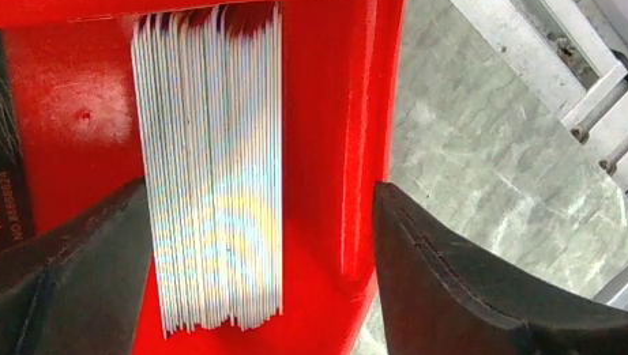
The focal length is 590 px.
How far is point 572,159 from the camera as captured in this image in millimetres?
257

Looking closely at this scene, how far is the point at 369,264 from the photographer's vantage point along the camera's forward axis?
0.162 metres

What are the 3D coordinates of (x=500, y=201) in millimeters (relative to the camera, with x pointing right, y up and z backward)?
(78, -10, -254)

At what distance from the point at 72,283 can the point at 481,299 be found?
0.059 meters

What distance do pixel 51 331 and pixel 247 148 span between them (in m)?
0.074

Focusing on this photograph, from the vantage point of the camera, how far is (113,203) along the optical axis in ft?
0.399

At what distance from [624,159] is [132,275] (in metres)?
0.256

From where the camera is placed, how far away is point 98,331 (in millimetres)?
104

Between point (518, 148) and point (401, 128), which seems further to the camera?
point (518, 148)

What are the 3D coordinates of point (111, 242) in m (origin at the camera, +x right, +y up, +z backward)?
(-0.038, -0.012, -0.109)

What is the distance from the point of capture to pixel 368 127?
142 millimetres

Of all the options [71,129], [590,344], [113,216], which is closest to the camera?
[590,344]

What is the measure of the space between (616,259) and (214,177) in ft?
0.760

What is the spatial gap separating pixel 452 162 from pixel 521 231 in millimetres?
57

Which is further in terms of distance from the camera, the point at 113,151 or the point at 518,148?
the point at 518,148

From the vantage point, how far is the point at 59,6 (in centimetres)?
8.6

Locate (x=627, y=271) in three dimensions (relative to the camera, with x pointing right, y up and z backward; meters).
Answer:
(0.156, -0.046, -0.308)

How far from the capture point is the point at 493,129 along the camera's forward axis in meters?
0.234

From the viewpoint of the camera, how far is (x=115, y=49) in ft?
0.521

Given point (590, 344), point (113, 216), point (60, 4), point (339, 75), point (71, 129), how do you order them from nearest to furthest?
point (590, 344), point (60, 4), point (113, 216), point (339, 75), point (71, 129)

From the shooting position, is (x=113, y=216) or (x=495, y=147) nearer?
(x=113, y=216)

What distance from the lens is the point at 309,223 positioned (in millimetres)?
175

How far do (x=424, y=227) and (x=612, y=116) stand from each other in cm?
20.9
